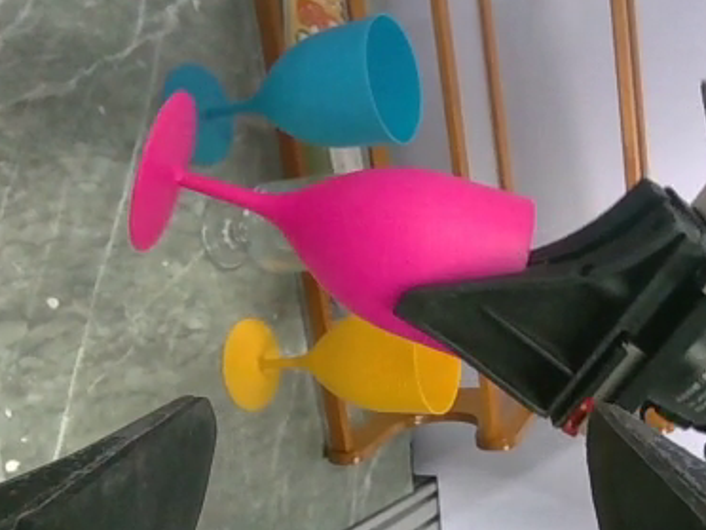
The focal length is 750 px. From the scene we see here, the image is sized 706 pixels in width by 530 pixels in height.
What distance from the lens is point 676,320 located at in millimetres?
278

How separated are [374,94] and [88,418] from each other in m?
0.285

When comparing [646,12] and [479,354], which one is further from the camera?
[646,12]

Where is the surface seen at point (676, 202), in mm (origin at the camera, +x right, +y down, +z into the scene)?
(130, -26, 290)

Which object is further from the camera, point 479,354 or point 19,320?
point 19,320

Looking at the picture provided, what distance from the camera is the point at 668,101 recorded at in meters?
0.803

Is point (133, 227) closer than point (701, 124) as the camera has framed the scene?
Yes

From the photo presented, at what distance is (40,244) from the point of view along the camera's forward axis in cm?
44.9

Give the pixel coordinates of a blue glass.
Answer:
[329,75]

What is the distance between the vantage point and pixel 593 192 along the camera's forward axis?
33.08 inches

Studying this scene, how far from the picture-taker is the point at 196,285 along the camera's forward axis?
1.842 ft

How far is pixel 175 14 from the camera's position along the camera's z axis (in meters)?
0.569

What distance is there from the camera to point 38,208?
45.0cm

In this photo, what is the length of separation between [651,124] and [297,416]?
504 mm

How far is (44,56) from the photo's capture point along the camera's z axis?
465 millimetres

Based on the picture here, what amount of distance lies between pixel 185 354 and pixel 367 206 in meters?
0.267

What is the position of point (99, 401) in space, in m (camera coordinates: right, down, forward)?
(-0.156, 0.085, 0.472)

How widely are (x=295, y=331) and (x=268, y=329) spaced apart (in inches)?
1.58
